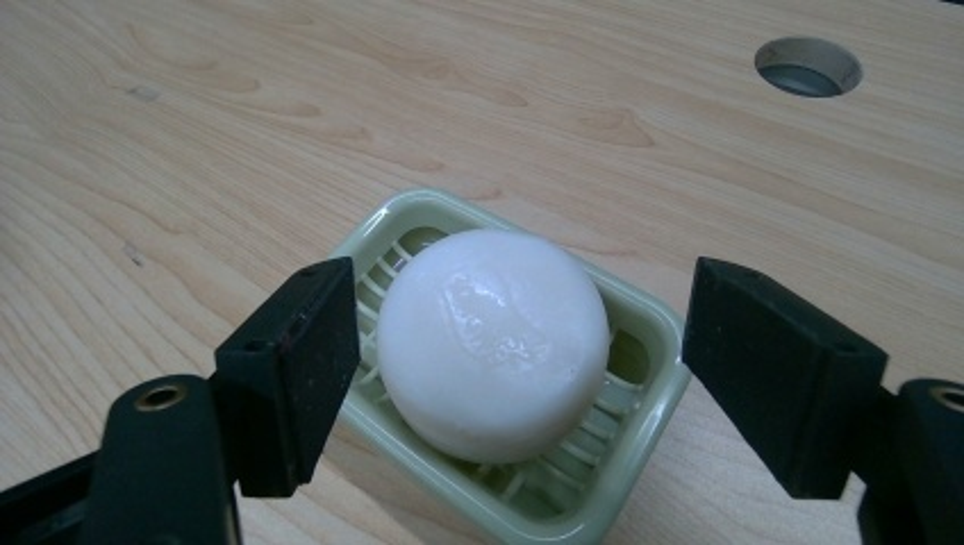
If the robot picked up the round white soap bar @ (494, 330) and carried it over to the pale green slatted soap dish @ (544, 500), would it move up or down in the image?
Down.

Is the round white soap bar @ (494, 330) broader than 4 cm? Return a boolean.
True

